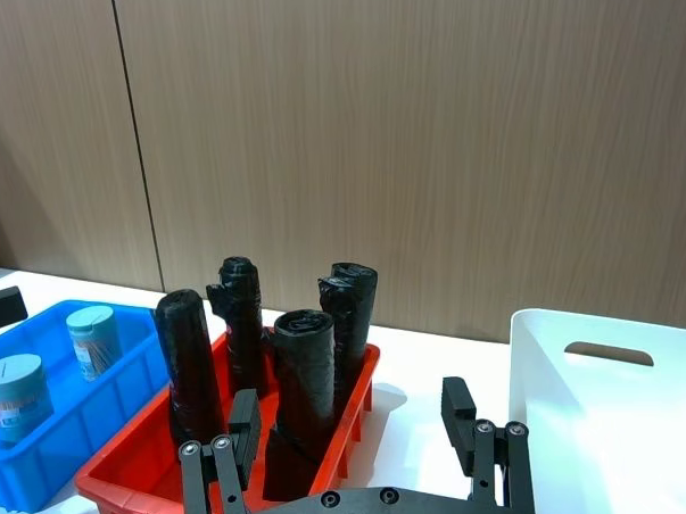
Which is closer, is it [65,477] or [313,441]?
[313,441]

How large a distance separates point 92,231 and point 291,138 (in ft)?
1.323

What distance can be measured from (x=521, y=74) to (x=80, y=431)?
565 mm

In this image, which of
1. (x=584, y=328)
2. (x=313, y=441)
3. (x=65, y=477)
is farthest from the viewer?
(x=584, y=328)

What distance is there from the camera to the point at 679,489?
0.387 meters

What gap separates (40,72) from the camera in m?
0.664

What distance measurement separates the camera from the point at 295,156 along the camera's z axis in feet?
1.964

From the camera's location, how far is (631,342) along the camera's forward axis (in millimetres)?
429

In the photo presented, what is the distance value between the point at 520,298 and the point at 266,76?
43.3cm

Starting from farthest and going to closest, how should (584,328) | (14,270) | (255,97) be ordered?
(14,270) → (255,97) → (584,328)

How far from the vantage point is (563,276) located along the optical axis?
55.0 centimetres

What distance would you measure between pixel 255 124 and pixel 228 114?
42 mm

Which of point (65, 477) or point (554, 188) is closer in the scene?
point (65, 477)

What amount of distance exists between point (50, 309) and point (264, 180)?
1.028 feet

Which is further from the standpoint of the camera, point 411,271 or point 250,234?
point 250,234

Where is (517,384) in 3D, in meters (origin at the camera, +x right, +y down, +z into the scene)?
(0.162, 0.120, 0.417)

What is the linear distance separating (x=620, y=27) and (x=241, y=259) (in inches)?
17.54

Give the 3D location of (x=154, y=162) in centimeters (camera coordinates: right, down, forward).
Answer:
(-28.2, -14.2, 66.4)

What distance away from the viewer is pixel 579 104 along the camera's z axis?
477 millimetres

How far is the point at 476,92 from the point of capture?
505 mm

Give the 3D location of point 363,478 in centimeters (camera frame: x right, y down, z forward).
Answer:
(1.9, 20.1, 40.5)

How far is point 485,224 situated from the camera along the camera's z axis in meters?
0.557

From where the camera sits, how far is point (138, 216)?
70.8 cm
